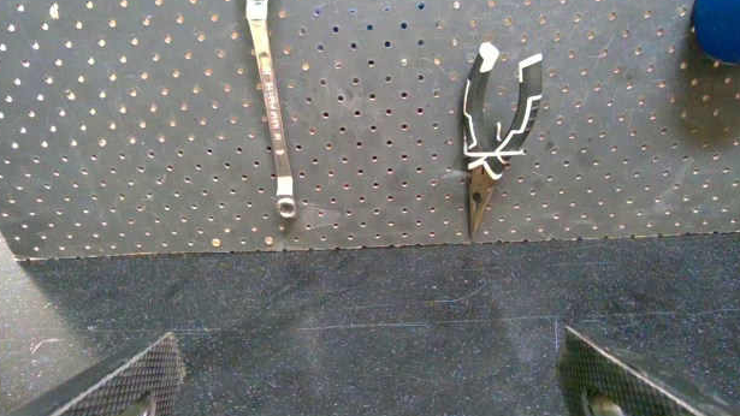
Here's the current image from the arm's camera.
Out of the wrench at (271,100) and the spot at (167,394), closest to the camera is the spot at (167,394).
